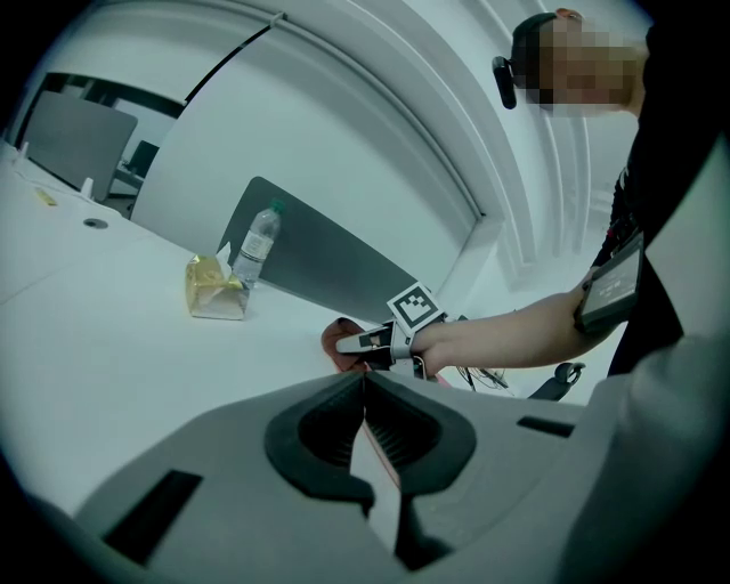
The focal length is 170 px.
Say the depth of the surface at (427, 183).
Answer:
About 0.870 metres
How far away does the surface at (484, 348) sit from the point where this was shot?
Answer:
About 0.197 metres
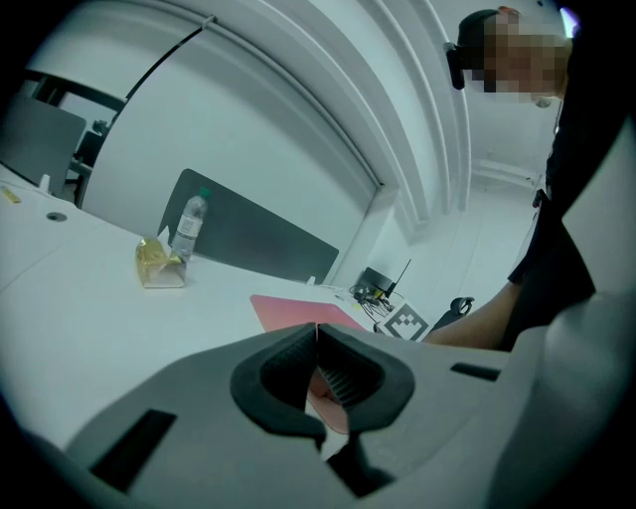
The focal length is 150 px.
Say the depth of the surface at (403, 123).
Answer:
About 0.824 metres
How far away does the surface at (399, 264) sit from the point where this was shot?
Answer:
About 1.937 metres
